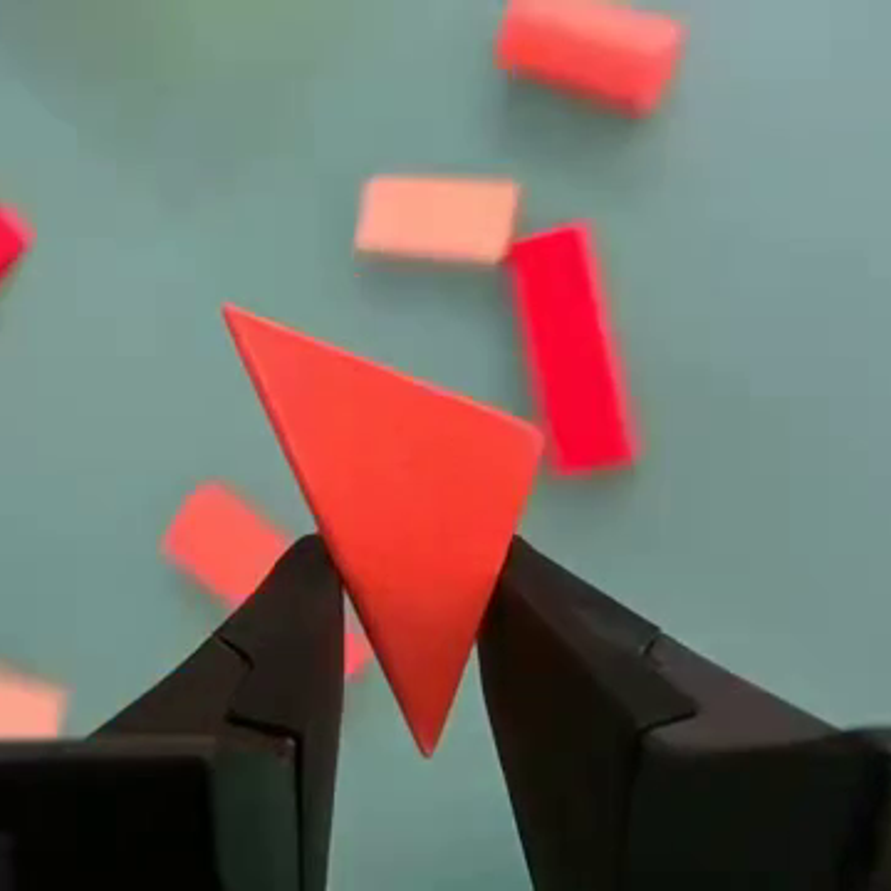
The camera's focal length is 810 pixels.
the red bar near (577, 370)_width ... 3.1 cm
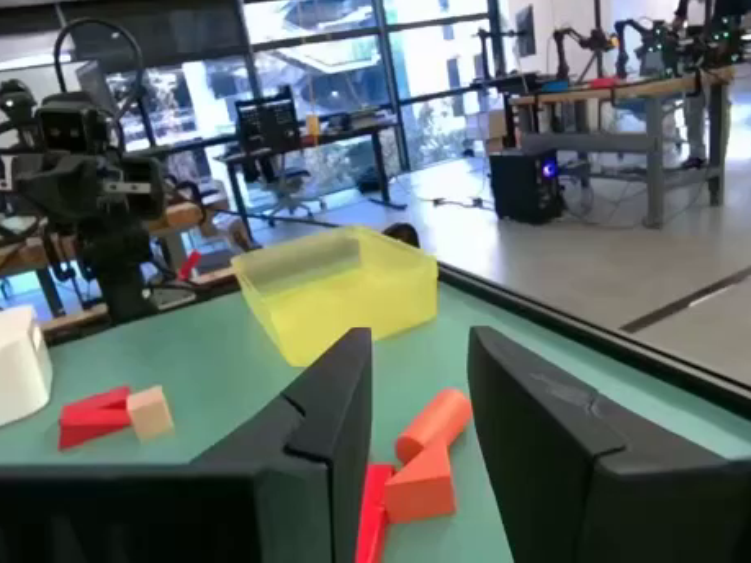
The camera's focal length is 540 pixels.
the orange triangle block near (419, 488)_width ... 4.0 cm
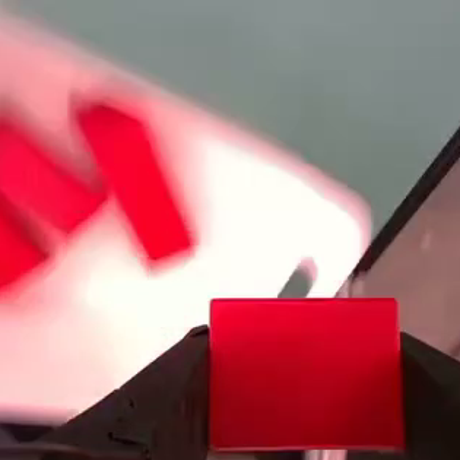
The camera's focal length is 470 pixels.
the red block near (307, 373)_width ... 3.7 cm
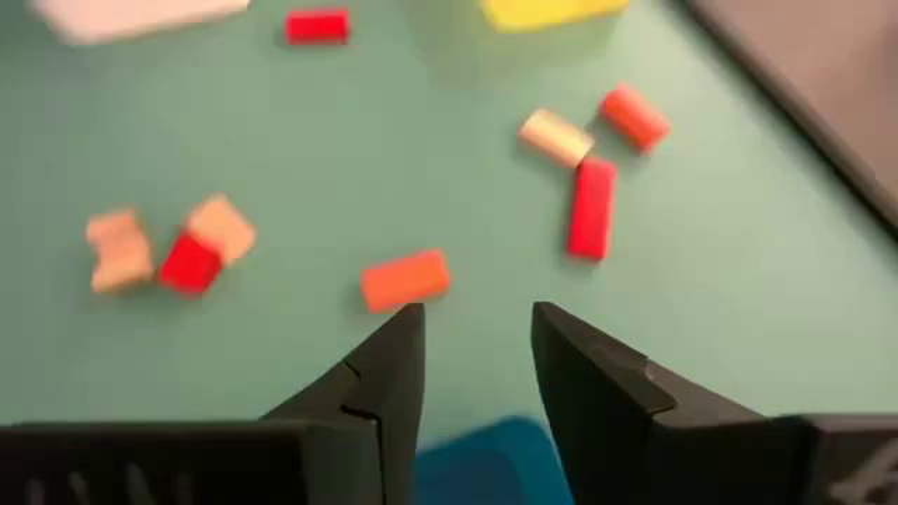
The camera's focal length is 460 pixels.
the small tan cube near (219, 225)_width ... 3.3 cm
